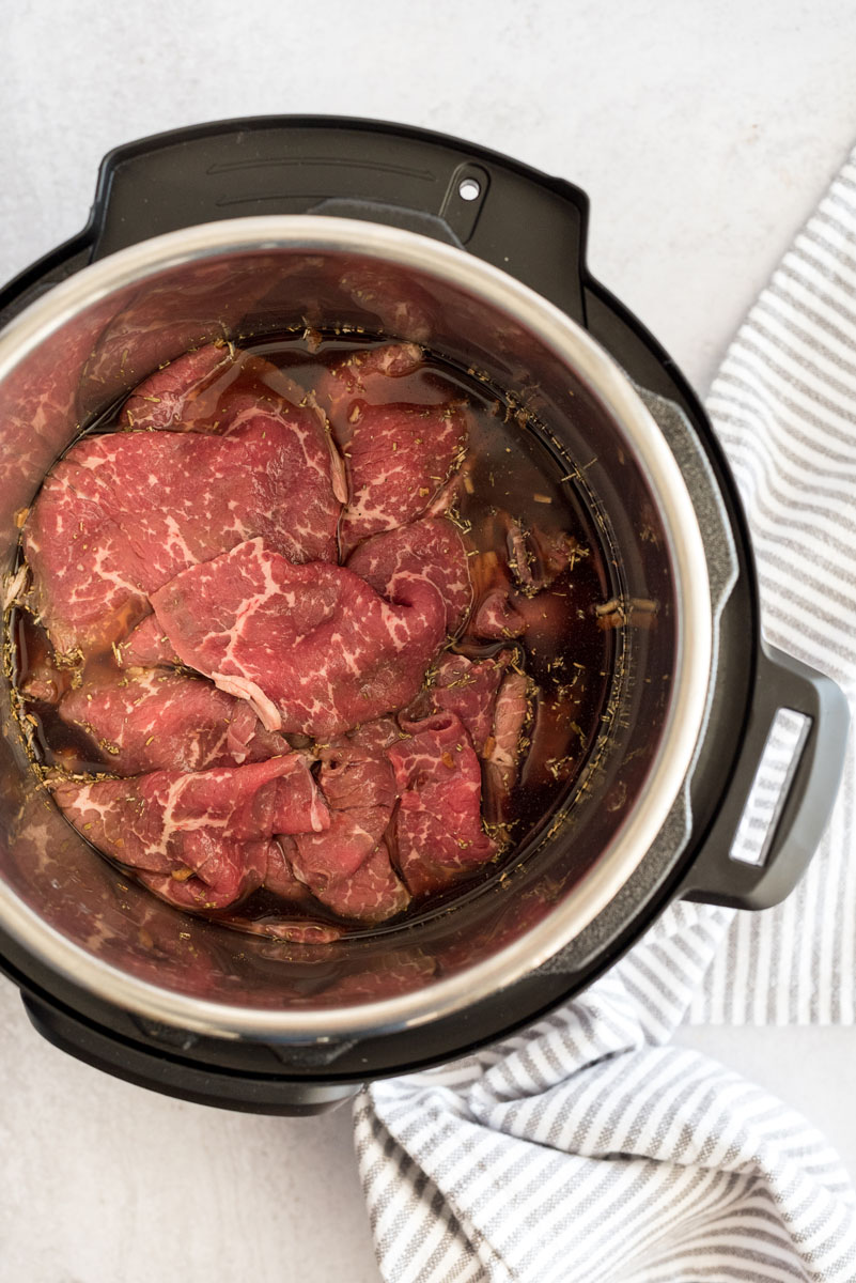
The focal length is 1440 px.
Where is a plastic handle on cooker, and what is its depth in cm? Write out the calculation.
Location: (348, 188)
Edges: (103, 161), (587, 219)
Apparent size = sqrt((587 - 103)^2 + (219 - 161)^2) = 487 px
True size ≈ 14.6 cm
Depth = focal length * true size / apparent size = 1440 * 14.6 / 487 = 43.2 cm
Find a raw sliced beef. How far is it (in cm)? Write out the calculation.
Location: (171, 514)
Edges: (32, 571), (327, 453)
Apparent size = sqrt((327 - 32)^2 + (571 - 453)^2) = 318 px
True size ≈ 11.1 cm
Depth = focal length * true size / apparent size = 1440 * 11.1 / 318 = 50.3 cm
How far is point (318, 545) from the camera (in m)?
0.508
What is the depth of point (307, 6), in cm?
53.4
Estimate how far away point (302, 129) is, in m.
0.432
